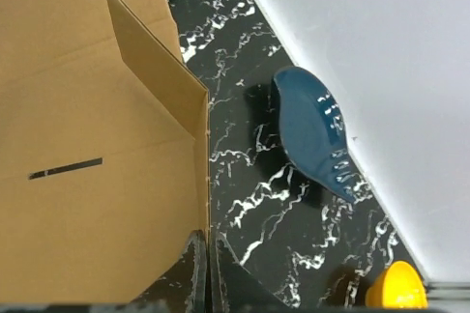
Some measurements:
- Would a 10 inches advance of the TCP along its approach vector fall short of the box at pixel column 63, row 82?
- No.
- How far away from the fingertips is the blue dish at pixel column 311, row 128? Use a full sentence.
- The blue dish sits 17.7 inches from the gripper's fingertips.
- Give me the side offset to the box, measured from the fingertips. Use a full sentence.
- The lateral offset of the box from the gripper fingertips is 3.4 inches left.
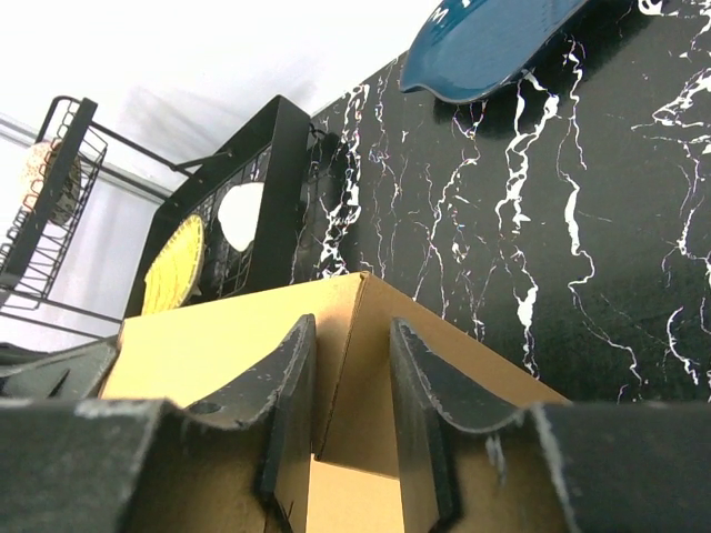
- Would a 2.3 inches advance of the TCP along its approach vector fall short of the box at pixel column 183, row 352?
- No.
- Give me the side offset to the box, measured from the fingertips. Use a full sentence.
- The lateral offset of the box from the gripper fingertips is 3.5 inches left.
